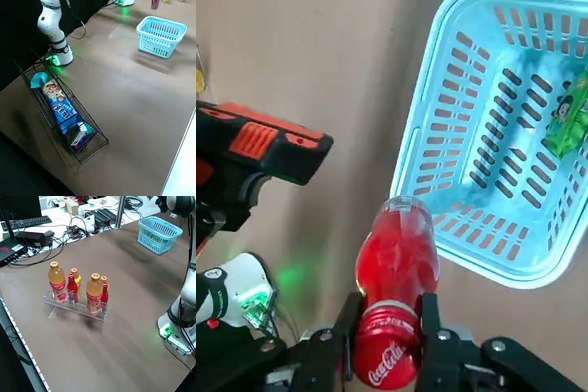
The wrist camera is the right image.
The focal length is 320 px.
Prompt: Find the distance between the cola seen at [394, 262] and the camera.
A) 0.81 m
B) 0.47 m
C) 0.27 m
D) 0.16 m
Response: D

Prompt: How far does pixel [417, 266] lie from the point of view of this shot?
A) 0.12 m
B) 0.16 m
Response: B

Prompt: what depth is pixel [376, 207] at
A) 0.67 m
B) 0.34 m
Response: A

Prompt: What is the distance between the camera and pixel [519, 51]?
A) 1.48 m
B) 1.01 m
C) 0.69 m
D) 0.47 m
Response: D

